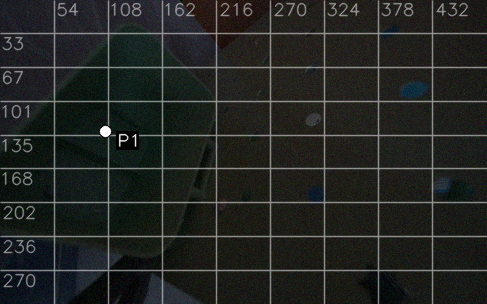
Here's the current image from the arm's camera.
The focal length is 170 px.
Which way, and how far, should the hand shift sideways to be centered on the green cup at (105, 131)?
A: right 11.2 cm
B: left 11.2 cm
B
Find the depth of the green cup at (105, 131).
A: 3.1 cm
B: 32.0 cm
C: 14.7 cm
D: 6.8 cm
C
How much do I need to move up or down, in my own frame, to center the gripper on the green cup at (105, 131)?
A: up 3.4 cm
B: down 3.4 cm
A
